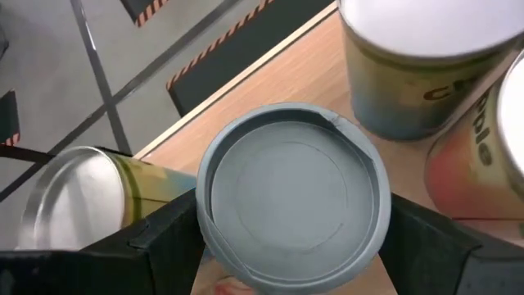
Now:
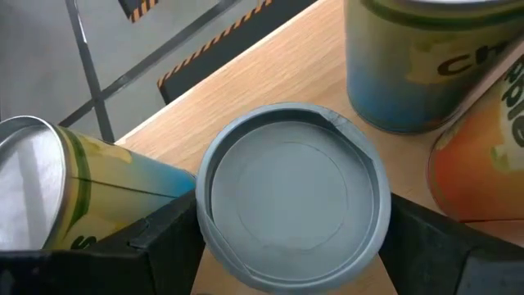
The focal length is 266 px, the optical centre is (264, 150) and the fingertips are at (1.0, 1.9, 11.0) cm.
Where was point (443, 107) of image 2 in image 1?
[434, 120]
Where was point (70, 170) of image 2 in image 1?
[126, 192]
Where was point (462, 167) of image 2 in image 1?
[450, 174]
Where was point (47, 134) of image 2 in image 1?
[101, 161]
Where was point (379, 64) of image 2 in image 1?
[376, 90]
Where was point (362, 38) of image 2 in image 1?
[360, 70]
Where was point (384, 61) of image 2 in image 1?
[379, 89]
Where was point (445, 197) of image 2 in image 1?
[440, 198]
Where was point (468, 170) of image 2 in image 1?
[455, 177]
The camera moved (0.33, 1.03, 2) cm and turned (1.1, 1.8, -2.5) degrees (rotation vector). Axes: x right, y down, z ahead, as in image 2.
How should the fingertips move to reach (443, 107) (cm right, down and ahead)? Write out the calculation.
In image 1: (434, 120)
Lens distortion: small
Without the rotation = (434, 120) rotated by (-1.1, -1.8, 2.5) degrees = (423, 133)
Parallax in y = 133 − 107 = 26 px
Pixels from centre = 133 − 150 = -17 px
Depth = (focal length × move down − pixels from centre × move ahead) / parallax = (266 × 1.03 − (-17) × 2) / 26 = (273.98 − (-34)) / 26 = 307.98 / 26 = 11.8 cm
Right of the camera = (x − centre x) × depth / focal length = (443 − 264) × 11.8 / 266 = 7.9 cm
Down from the camera = (y − centre y) × depth / focal length = (107 − 150) × 11.8 / 266 = -1.9 cm
Offset = (right, down, depth) − fingertips = (7.9, -1.9, 11.8) − (1.0, 1.9, 11.0) = (6.9, -3.8, 0.8) cm
Would the fingertips close on that exact spot? no
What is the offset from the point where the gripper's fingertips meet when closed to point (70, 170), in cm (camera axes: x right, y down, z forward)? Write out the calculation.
In image 1: (126, 192)
Lens distortion: small
Without the rotation = (126, 192) rotated by (-1.1, -1.8, 2.5) degrees = (113, 192)
Parallax in x = 113 − 70 = 43 px
Pixels from centre = 113 − 264 = -151 px
Depth = (focal length × move right − pixels from centre × move ahead) / parallax = (266 × 0.33 − (-151) × 2) / 43 = (87.78 − (-302)) / 43 = 389.78 / 43 = 9.1 cm
Right of the camera = (x − centre x) × depth / focal length = (70 − 264) × 9.1 / 266 = -6.6 cm
Down from the camera = (y − centre y) × depth / focal length = (170 − 150) × 9.1 / 266 = 0.7 cm
Offset = (right, down, depth) − fingertips = (-6.6, 0.7, 9.1) − (1.0, 1.9, 11.0) = (-7.6, -1.2, -1.9) cm
Would the fingertips close on that exact spot? no
